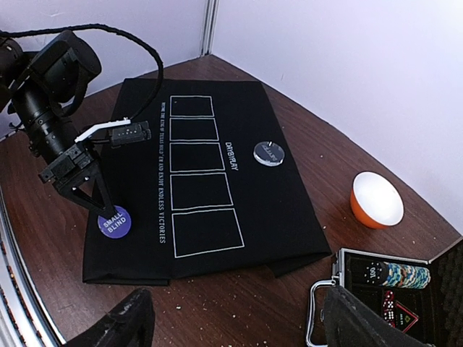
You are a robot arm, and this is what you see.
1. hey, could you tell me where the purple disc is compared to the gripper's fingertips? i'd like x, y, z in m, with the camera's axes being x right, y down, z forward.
(-0.166, 0.013, 0.211)
